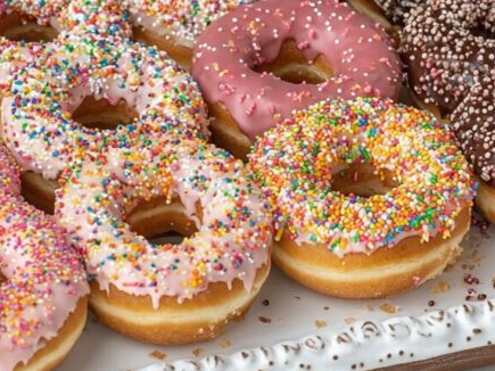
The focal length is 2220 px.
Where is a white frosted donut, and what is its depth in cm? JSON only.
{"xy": [175, 269], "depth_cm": 79.8}
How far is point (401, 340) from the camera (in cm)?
81.6
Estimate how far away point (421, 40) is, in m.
0.905
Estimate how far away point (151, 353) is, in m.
0.805
